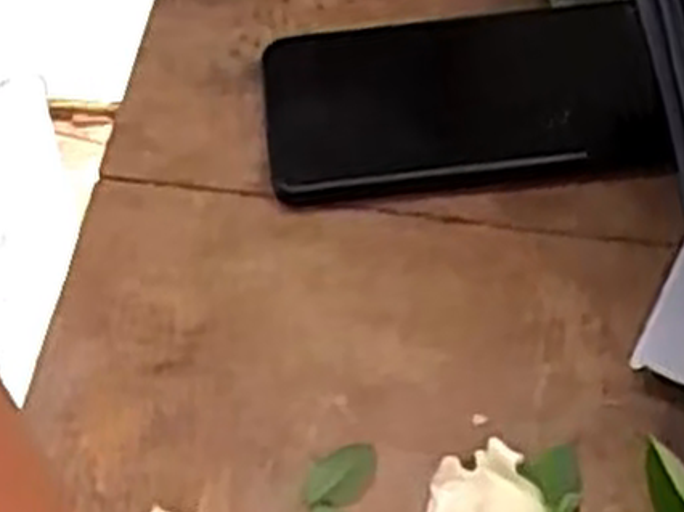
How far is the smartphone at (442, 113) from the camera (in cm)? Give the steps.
Edges: (266, 124), (655, 82)
Actual size parallel to the image plane ≈ 14.8 cm
Size in the image = sqrt((655 - 266)^2 + (124 - 82)^2) = 391 px
Focal length ≈ 1260 px
Depth = focal length * actual size / size in the image = 1260 * 14.8 / 391 = 47.7 cm
